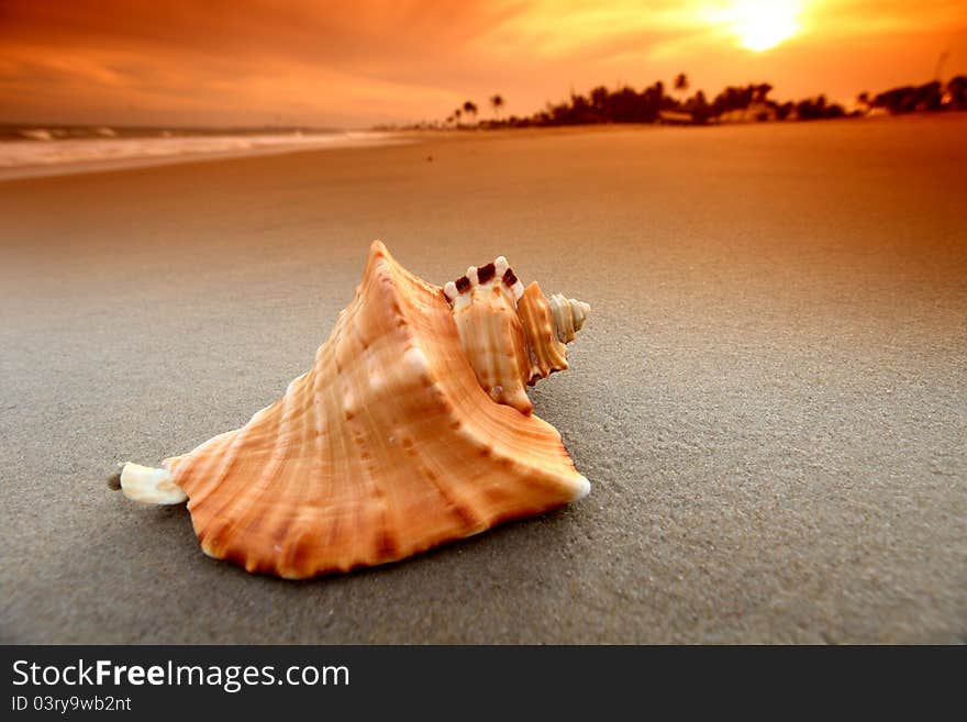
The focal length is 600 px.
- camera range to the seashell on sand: 19.0 cm
